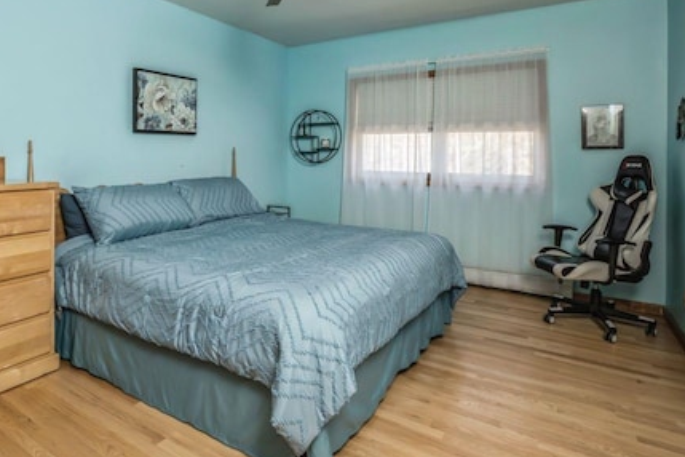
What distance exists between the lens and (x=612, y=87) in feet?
12.7

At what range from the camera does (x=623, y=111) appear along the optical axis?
3860mm

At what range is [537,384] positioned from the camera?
2622 mm

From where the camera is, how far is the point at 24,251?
2119 mm

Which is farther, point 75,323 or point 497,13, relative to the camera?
point 497,13

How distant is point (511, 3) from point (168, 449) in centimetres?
399

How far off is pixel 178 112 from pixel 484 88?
106 inches

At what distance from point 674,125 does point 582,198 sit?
807mm

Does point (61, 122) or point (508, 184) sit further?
point (508, 184)

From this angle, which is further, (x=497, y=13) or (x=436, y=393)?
(x=497, y=13)

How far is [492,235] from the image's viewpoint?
4.31 metres

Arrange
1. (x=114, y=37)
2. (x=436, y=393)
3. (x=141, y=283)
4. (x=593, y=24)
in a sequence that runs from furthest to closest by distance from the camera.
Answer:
(x=593, y=24) > (x=114, y=37) > (x=436, y=393) > (x=141, y=283)

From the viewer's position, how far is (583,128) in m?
3.97

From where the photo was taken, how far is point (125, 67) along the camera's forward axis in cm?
318

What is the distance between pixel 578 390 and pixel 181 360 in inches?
78.3

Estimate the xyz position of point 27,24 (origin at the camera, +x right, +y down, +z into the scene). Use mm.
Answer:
(-1949, -1261, 2495)

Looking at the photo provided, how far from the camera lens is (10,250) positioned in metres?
2.05

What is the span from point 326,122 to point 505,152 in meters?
1.83

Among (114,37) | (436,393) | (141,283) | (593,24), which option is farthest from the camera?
(593,24)

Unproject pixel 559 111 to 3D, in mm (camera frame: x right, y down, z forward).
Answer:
(1775, -998, 4045)

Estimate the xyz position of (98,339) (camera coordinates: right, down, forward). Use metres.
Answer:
(-1.28, 0.58, 2.28)

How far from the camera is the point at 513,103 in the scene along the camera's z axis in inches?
162

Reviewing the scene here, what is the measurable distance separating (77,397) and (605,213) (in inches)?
146
